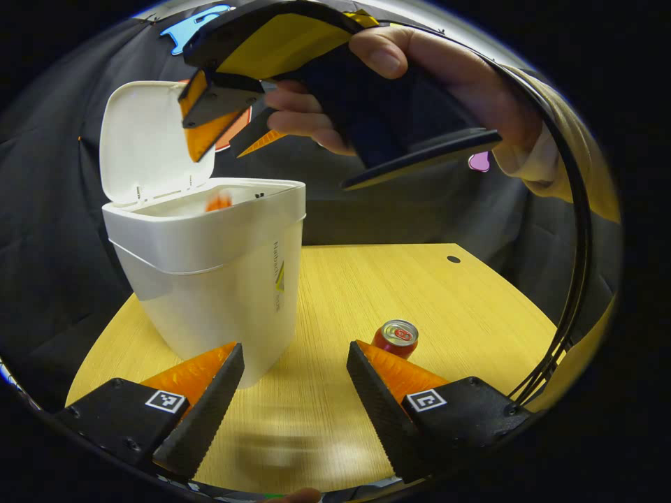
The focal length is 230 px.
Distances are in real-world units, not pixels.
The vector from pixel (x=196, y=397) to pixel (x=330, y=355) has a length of 294 mm.
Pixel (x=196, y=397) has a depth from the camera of 63 mm.
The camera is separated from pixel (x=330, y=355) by 327 mm.
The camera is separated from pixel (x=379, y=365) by 109 mm.
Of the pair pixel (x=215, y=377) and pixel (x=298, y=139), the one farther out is pixel (x=298, y=139).
